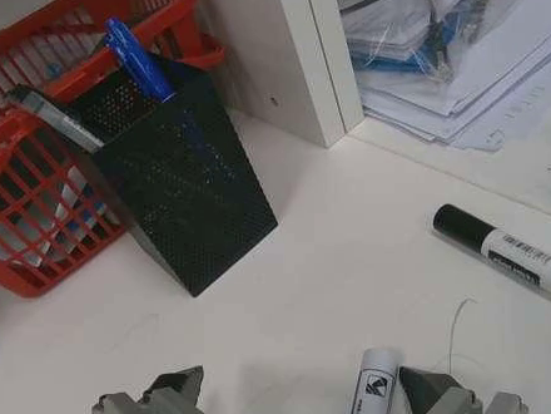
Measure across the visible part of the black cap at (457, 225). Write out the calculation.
Real size ≈ 2.9 cm
Edge pixels: (435, 213), (484, 239)
Size in the image = √((484 − 435)² + (239 − 213)²) = 55 px
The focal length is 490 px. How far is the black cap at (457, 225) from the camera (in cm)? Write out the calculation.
Distance from the camera = focal length × real size / size in the image = 490 × 2.9 / 55 = 25.8 cm
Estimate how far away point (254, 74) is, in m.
0.354
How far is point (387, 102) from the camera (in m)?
0.340
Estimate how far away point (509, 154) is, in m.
0.286
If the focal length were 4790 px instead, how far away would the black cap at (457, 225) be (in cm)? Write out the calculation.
Distance from the camera = focal length × real size / size in the image = 4790 × 2.9 / 55 = 252.6 cm
